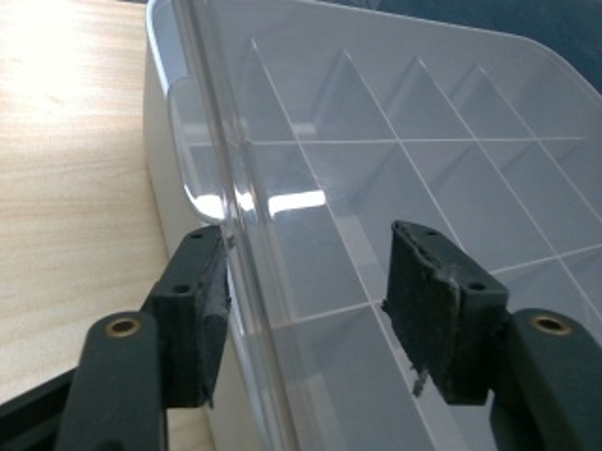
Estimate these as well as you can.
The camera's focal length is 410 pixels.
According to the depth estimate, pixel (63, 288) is 0.17 metres from the camera.
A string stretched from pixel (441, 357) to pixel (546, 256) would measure 0.19 metres.
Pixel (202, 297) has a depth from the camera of 0.08 metres.
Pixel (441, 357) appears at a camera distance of 0.08 metres.
